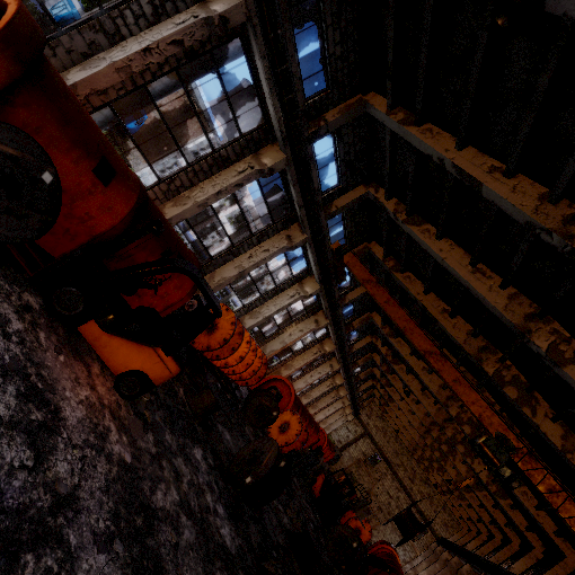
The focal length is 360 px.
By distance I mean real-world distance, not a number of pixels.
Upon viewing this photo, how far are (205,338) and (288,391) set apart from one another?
9953mm

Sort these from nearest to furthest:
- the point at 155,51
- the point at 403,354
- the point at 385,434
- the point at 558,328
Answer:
the point at 155,51 < the point at 558,328 < the point at 403,354 < the point at 385,434

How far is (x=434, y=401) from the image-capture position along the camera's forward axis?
90.4 feet

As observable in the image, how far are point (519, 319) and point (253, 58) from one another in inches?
471

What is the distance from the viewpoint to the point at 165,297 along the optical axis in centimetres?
935

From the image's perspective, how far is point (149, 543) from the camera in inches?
197

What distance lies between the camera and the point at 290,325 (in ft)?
77.0

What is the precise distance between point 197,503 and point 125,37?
1067 centimetres

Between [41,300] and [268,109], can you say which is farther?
[268,109]

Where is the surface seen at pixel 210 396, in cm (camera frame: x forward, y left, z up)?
(1021, 219, -309)

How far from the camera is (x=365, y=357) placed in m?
35.7

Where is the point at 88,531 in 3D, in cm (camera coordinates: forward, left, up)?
(415, 230, -283)

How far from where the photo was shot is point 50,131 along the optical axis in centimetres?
564

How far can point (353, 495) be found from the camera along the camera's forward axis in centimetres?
1962

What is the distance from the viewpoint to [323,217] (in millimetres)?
15702

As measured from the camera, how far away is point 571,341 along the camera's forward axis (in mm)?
11660

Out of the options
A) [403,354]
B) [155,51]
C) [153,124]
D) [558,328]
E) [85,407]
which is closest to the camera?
[85,407]

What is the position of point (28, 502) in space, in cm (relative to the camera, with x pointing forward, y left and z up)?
(364, 263, -219)

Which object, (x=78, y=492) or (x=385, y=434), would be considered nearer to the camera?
(x=78, y=492)

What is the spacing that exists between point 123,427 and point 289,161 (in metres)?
9.87

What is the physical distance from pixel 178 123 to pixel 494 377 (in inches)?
1294

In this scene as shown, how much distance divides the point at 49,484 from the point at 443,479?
137 ft

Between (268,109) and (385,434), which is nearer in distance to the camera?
(268,109)
